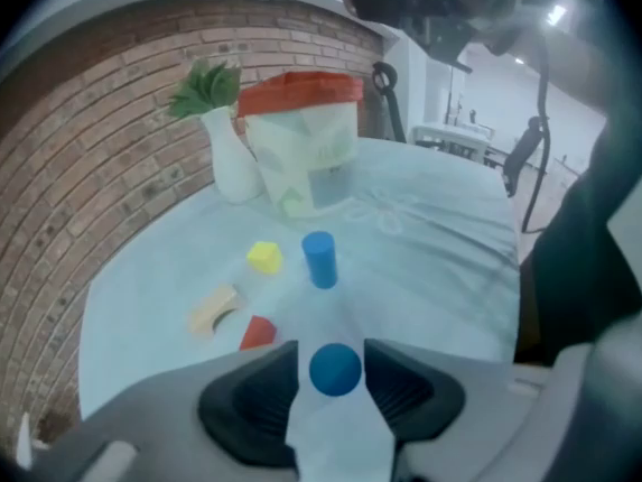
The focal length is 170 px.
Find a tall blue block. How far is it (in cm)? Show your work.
Pixel: (321, 257)
Edge pixels: (307, 261), (335, 259)
Span in pixels = sqrt((335 - 307)**2 + (261 - 259)**2) = 28 px
Actual span ~ 2.8 cm
Distance = focal length * actual span / span in pixels = 170 * 2.8 / 28 = 17.0 cm
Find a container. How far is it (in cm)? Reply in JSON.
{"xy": [306, 142], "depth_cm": 20.1}
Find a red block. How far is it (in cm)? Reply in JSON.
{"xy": [258, 331], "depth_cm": 14.0}
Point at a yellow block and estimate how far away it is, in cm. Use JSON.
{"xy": [263, 257], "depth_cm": 20.0}
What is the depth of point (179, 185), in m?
0.44
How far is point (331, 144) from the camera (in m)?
0.21
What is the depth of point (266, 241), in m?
0.27
